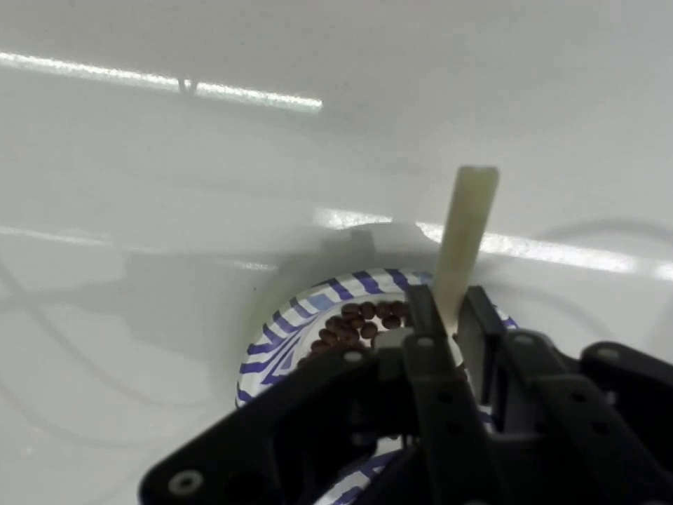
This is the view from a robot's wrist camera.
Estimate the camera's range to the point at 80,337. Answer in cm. About 28.4 centimetres
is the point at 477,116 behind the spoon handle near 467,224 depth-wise Yes
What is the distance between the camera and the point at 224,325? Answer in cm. About 27.8 centimetres
